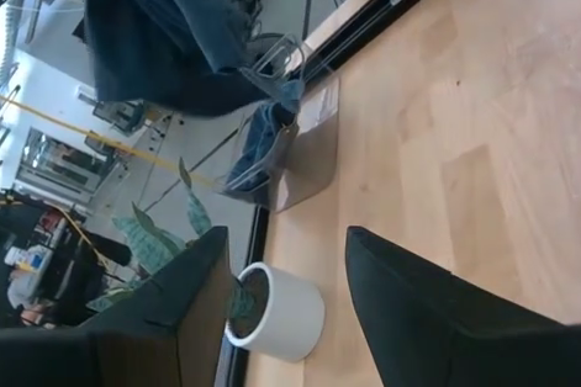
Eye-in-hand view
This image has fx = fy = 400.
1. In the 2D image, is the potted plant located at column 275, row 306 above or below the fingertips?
Below.
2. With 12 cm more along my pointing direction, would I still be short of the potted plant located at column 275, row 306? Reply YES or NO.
YES.
